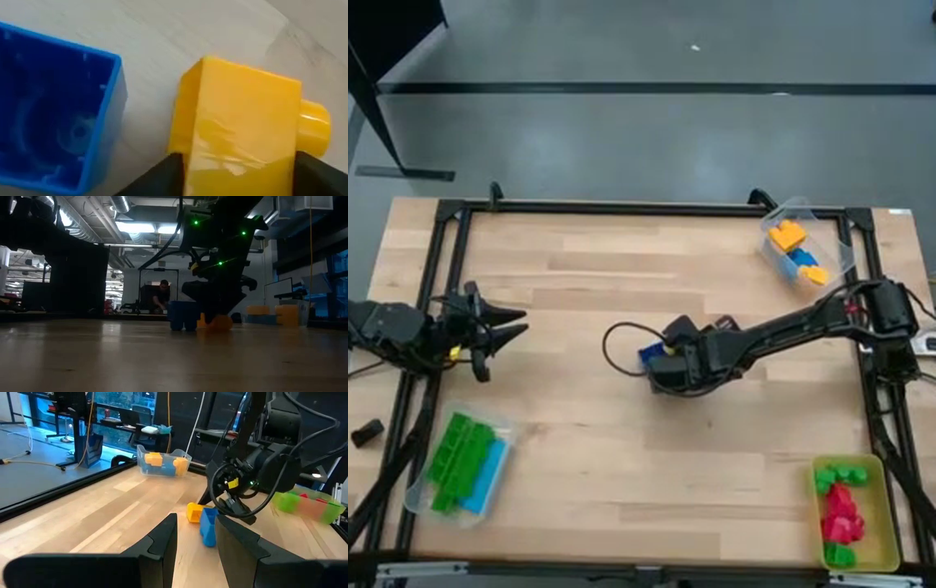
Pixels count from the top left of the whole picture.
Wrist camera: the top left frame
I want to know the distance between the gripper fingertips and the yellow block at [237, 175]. 1.5 centimeters.
